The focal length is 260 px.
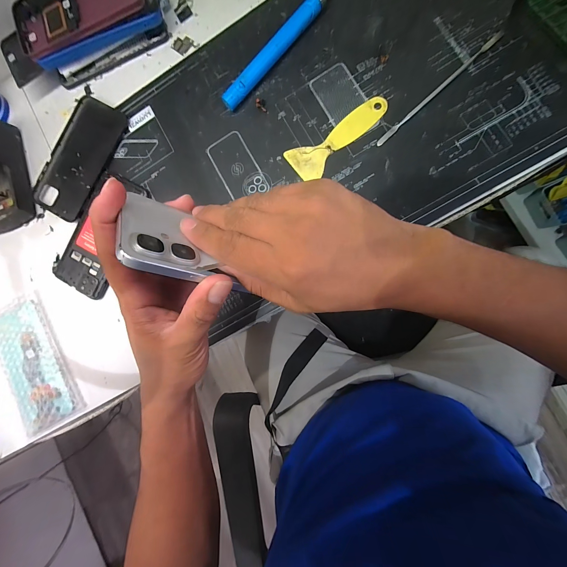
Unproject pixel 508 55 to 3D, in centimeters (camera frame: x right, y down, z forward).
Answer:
(24.0, -24.4, 27.3)

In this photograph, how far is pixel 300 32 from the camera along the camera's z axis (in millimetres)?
300

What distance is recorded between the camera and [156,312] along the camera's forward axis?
7.50 inches

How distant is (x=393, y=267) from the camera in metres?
0.161

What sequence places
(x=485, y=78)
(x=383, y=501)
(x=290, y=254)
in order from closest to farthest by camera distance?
(x=290, y=254)
(x=383, y=501)
(x=485, y=78)

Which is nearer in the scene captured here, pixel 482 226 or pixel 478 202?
pixel 478 202

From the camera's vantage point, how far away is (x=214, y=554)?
11.02 inches

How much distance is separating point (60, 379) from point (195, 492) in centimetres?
22.6

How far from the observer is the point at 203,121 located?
0.325 meters

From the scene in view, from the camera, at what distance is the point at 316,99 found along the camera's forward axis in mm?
303

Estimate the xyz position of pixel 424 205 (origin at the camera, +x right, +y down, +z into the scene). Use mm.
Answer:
(153, -85, 277)

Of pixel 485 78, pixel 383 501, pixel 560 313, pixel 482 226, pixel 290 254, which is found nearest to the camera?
pixel 290 254

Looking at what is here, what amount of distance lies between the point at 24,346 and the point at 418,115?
0.560 m

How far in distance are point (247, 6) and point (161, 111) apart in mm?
171

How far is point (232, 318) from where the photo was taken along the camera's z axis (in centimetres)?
30.3

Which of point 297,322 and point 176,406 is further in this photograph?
point 297,322

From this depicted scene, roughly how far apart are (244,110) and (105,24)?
0.651 feet

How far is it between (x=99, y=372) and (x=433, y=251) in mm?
423

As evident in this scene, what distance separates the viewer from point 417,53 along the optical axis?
0.288 m

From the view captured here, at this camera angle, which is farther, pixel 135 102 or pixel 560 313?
pixel 135 102

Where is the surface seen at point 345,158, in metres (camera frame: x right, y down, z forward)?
(0.072, -0.144, 0.294)

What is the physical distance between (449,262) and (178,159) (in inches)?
12.75

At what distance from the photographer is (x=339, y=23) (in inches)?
11.89
